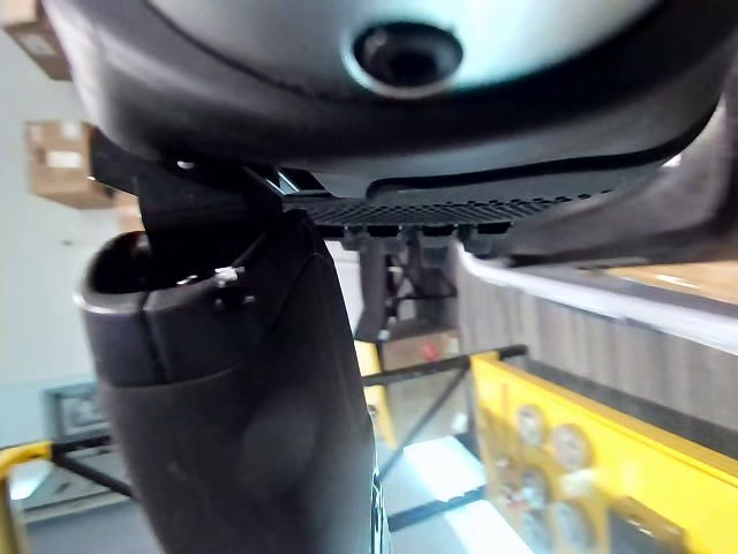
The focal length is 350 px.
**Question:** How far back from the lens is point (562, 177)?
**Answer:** Roughly 6.6 centimetres from the viewpoint.

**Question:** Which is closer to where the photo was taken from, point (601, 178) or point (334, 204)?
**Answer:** Point (601, 178), by the look of it.

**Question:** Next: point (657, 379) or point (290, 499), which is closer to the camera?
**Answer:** Pretty sure it's point (290, 499).

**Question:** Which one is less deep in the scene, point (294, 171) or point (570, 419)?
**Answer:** Should be point (294, 171).

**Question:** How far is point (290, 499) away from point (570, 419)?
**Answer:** The distance is about 89.4 centimetres.

